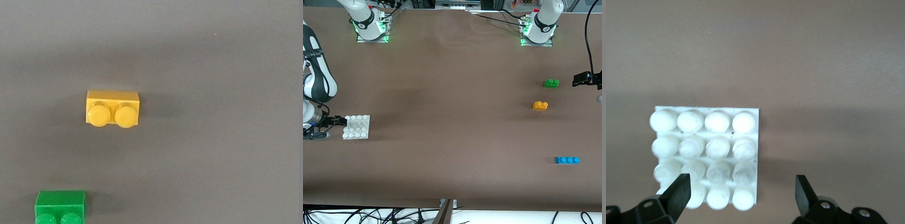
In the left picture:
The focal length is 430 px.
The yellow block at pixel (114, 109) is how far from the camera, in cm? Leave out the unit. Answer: 50.2
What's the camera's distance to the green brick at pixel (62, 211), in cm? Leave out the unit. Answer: 54.6
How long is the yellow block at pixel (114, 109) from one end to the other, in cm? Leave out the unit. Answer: 6.3
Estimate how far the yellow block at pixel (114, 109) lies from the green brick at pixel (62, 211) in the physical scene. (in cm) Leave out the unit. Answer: 15.2
